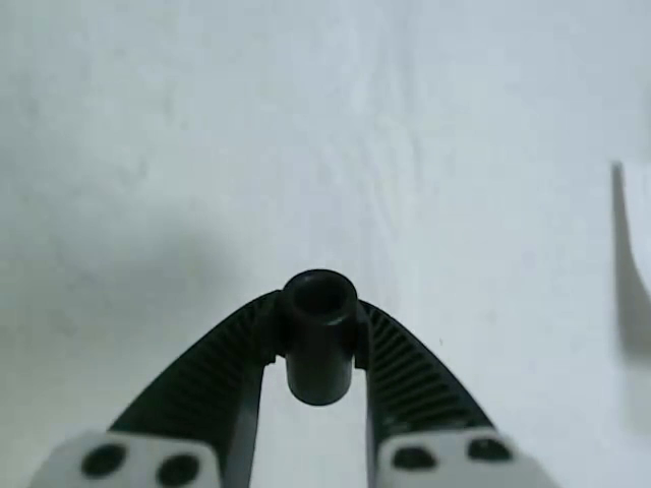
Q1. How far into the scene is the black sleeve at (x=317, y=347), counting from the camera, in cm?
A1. The depth is 12.3 cm.

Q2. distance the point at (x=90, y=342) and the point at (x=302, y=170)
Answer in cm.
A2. Around 11.4 cm.

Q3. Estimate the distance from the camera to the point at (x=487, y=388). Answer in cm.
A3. Maybe 20.7 cm.

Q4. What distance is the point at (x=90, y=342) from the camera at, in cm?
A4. Somewhere near 18.6 cm.

